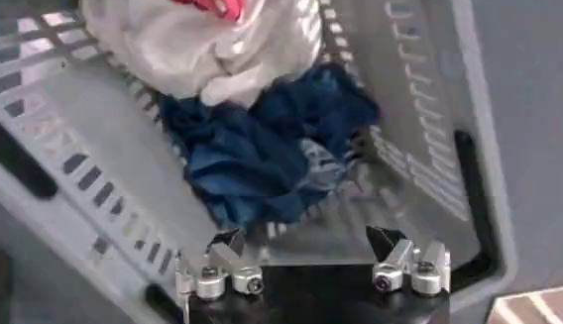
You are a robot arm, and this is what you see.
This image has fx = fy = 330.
[request] Tell me: point (458,254) or point (374,113), which is nearer the camera?
A: point (374,113) B: point (458,254)
[reply] B
[request] Could you check which is nearer to the camera, point (439,77) or point (492,259)?
A: point (439,77) B: point (492,259)
[reply] A
[request] Which is more close to camera, point (542,270) or point (501,199)?
A: point (542,270) B: point (501,199)
[reply] B
[request] Looking at this photo, what's the depth of point (480,115)?
A: 25 cm B: 54 cm
[reply] A
